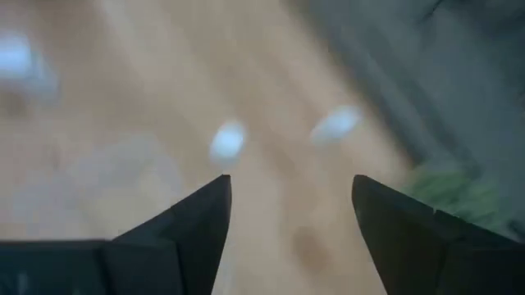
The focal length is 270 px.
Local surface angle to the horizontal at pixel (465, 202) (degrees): 5°
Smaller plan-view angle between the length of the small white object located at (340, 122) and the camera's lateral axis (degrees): 41°
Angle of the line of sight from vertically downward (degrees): 26°
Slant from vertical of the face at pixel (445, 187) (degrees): 48°
